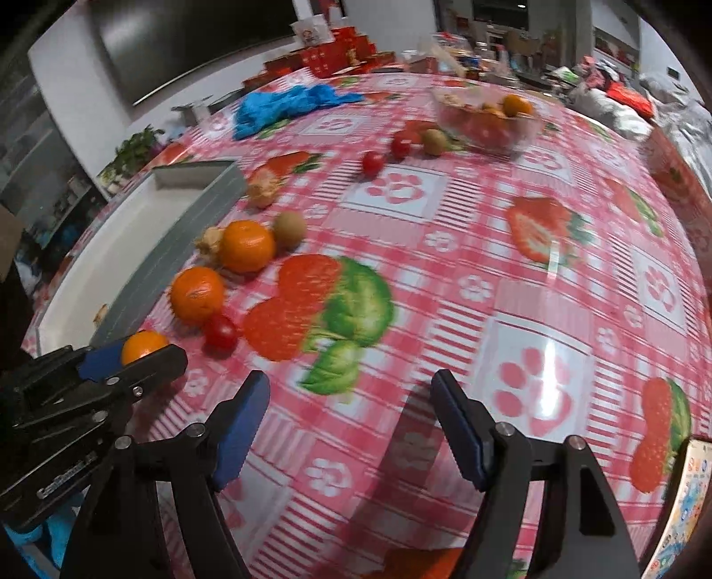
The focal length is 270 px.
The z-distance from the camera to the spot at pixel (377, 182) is 21.1 cm.
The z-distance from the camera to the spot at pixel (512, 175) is 19.5 cm.
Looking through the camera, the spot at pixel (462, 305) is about 14.1 cm away.
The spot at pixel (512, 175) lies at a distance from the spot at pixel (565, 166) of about 9.2 cm.
